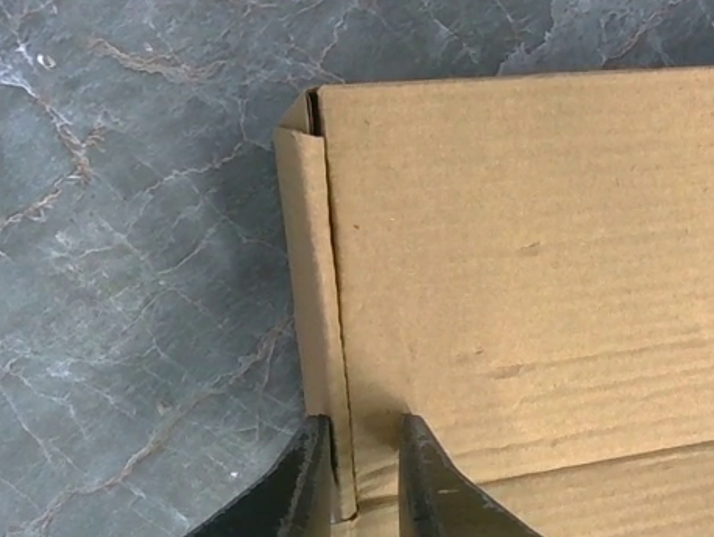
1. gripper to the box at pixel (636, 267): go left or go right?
Right for the box.
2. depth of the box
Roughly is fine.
149 mm or so.
